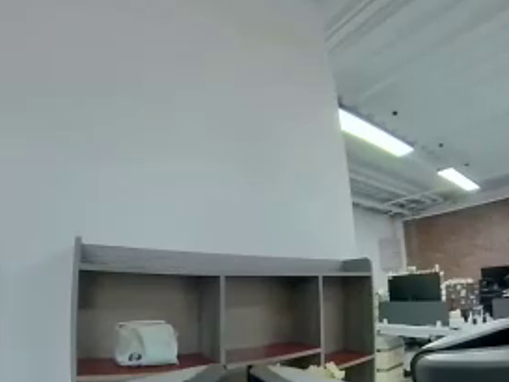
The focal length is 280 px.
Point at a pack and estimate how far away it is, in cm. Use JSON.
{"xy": [138, 343], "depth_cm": 53.9}
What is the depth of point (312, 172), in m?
1.010
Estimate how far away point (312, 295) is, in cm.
78.0
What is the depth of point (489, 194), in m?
3.809
